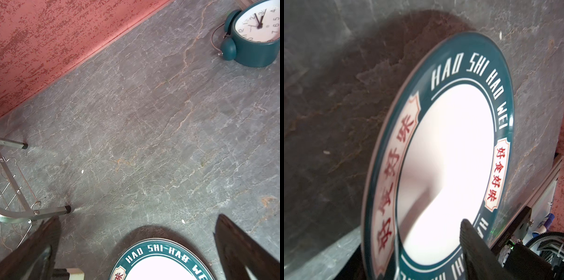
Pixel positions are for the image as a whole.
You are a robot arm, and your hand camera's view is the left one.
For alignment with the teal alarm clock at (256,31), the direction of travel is right.
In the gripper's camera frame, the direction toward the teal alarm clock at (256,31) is up.
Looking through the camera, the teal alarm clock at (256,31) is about 24.6 centimetres away.
